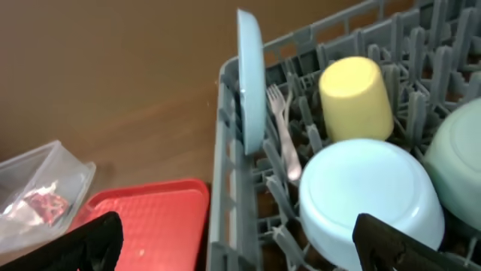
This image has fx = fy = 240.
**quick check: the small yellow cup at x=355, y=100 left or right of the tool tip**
right

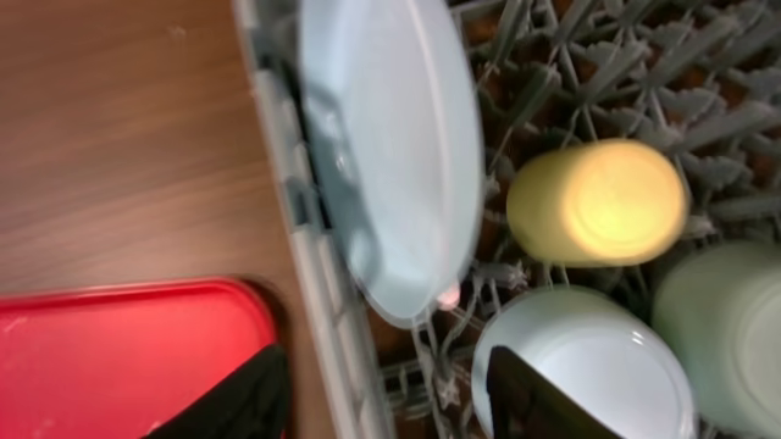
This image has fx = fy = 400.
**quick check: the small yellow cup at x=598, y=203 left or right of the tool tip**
right

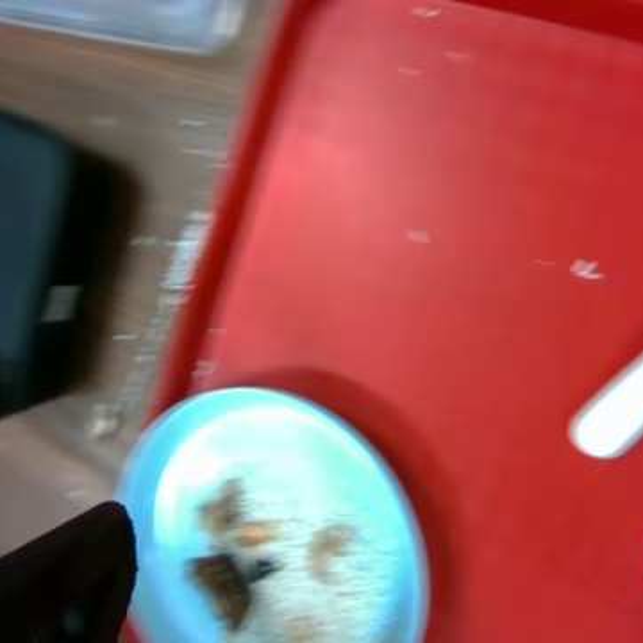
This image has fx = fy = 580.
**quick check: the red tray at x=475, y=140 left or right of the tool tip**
right

